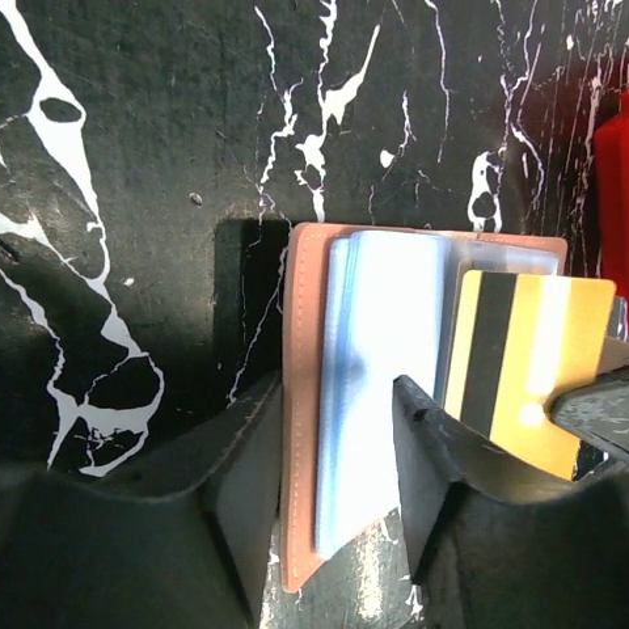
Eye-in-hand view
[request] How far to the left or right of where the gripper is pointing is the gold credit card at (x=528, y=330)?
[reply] Right by 2.6 inches
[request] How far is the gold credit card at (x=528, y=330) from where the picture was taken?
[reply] Roughly 7.1 inches
